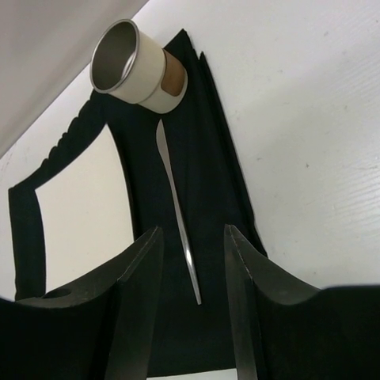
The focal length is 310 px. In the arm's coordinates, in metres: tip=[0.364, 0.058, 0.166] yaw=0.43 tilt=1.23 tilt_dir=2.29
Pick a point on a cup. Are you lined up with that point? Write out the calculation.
Cup: pixel (133, 66)
Spot straight below the gripper: (305, 248)
Gap right in the image ~ -0.110 m
Gap up in the image ~ 0.168 m
Image right, in the arm's axes = (cos(yaw), sin(yaw)) = (cos(0.43), sin(0.43)) = (0.909, 0.417)
Image up, in the arm's axes = (-sin(yaw), cos(yaw)) = (-0.417, 0.909)
Move = gap right * image right + gap up * image up = -0.110 * (0.909, 0.417) + 0.168 * (-0.417, 0.909) = (-0.170, 0.107) m
Goal = tip + move = (0.364, 0.058) + (-0.170, 0.107) = (0.194, 0.165) m
Length of the move = sqrt((-0.170)**2 + 0.107**2) = 0.201 m
Lined up (within 0.02 m)? 0.201 >= 0.02, so no
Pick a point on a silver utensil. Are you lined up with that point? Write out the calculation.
Silver utensil: pixel (179, 214)
Spot straight below the gripper: (305, 248)
Gap right in the image ~ -0.129 m
Gap up in the image ~ 0.042 m
Image right, in the arm's axes = (cos(yaw), sin(yaw)) = (cos(0.43), sin(0.43)) = (0.909, 0.417)
Image up, in the arm's axes = (-sin(yaw), cos(yaw)) = (-0.417, 0.909)
Move = gap right * image right + gap up * image up = -0.129 * (0.909, 0.417) + 0.042 * (-0.417, 0.909) = (-0.135, -0.016) m
Goal = tip + move = (0.364, 0.058) + (-0.135, -0.016) = (0.229, 0.042) m
Length of the move = sqrt((-0.135)**2 + (-0.016)**2) = 0.136 m
Lined up (within 0.02 m)? 0.136 >= 0.02, so no
